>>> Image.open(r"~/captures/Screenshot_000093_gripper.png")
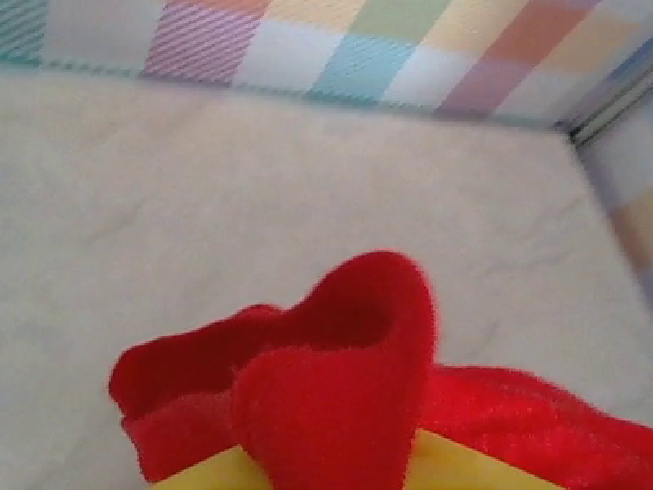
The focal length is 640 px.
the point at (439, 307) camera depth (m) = 0.60
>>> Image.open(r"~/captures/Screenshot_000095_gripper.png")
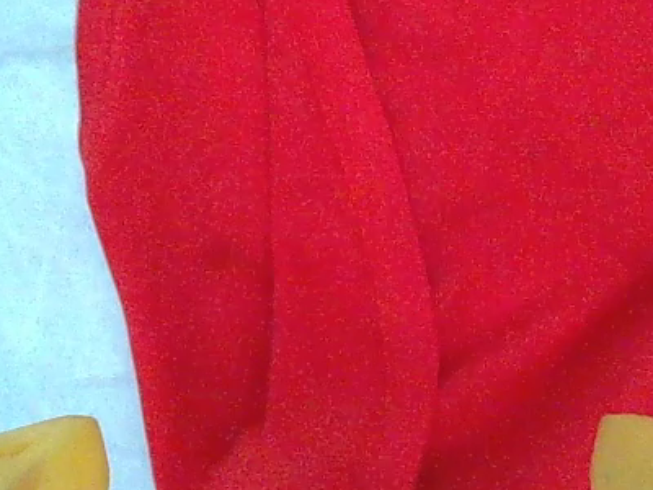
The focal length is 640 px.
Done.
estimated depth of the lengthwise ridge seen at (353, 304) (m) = 0.19
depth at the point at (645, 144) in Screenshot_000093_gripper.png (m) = 0.82
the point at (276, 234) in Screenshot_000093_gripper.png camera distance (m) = 0.56
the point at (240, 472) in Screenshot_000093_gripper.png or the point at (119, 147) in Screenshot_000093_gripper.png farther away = point at (119, 147) in Screenshot_000093_gripper.png
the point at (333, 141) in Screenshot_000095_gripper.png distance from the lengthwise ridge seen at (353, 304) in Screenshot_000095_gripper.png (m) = 0.05
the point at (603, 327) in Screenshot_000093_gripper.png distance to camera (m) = 0.69
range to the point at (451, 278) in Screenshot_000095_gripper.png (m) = 0.19
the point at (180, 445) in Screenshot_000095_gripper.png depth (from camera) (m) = 0.19
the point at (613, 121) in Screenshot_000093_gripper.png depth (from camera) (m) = 0.84
